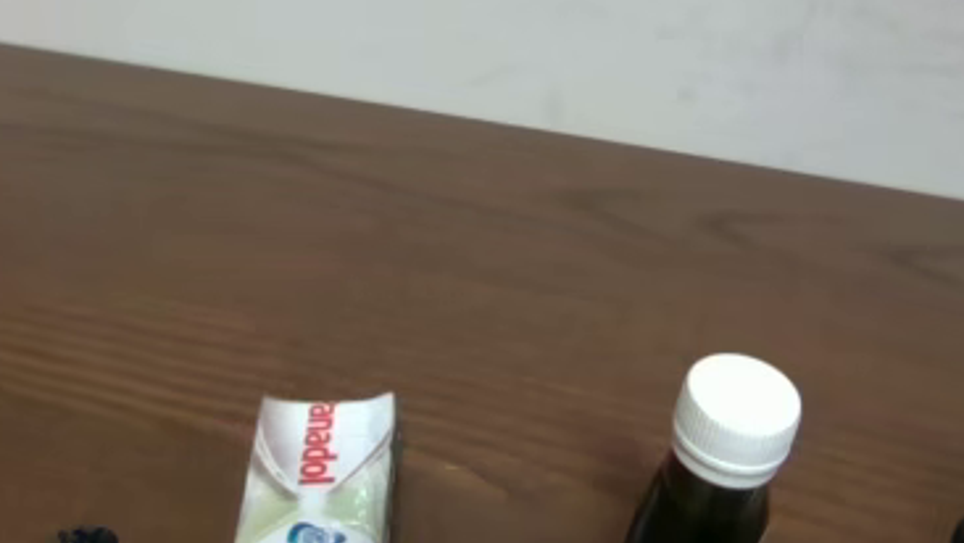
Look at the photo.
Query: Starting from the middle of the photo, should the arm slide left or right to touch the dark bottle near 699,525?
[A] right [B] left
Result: [A] right
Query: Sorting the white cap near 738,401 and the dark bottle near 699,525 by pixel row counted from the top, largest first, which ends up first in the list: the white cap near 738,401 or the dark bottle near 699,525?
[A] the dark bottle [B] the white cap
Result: [A] the dark bottle
